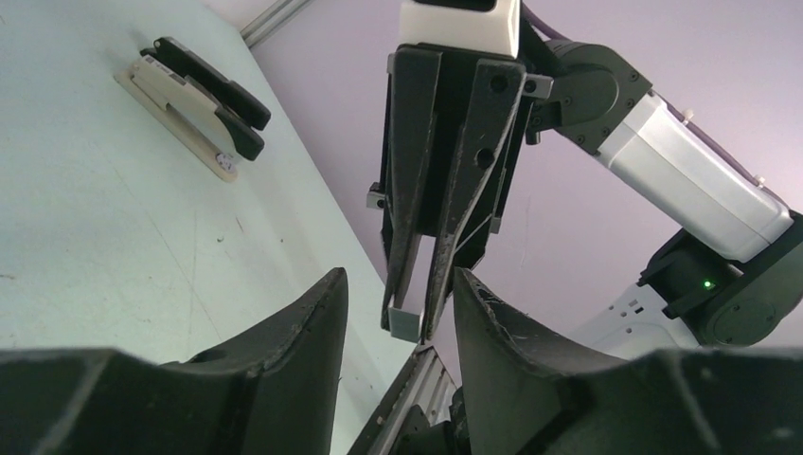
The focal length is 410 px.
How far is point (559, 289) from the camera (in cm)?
73.4
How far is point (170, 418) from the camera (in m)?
0.040
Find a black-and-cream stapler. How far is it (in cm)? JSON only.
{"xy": [205, 108], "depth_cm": 43.2}
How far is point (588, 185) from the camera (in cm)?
71.1
